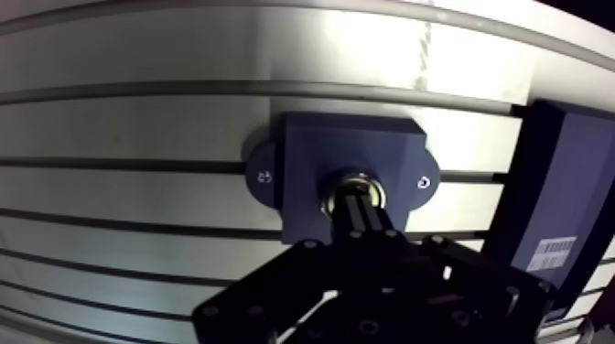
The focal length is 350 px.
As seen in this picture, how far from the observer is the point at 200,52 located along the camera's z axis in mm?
177

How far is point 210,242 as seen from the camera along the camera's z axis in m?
0.239

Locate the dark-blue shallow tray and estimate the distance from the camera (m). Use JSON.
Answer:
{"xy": [558, 183], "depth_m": 0.214}

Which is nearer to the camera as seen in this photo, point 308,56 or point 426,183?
point 308,56

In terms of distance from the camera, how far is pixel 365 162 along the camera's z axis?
18.4cm

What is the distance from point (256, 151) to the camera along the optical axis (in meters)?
0.199

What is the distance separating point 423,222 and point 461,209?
1.19 inches

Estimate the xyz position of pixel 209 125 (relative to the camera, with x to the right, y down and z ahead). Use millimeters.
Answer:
(-49, -29, 198)

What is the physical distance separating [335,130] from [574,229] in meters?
0.245

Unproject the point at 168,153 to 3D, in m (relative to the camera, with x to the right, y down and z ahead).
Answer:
(-0.077, -0.014, 0.206)

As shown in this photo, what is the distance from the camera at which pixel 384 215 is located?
6.34 inches

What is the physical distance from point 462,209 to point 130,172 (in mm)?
229

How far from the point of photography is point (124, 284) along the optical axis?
26.2 cm

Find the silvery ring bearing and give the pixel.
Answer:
[337, 185]

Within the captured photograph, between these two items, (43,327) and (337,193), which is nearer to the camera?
(337,193)

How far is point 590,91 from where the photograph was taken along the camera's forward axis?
18.3 cm

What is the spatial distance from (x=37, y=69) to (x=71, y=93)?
3.1cm

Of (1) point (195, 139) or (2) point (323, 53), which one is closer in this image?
(2) point (323, 53)

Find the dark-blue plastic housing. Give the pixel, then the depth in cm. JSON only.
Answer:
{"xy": [311, 155], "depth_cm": 18.1}

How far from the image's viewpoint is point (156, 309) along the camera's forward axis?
27.6 cm
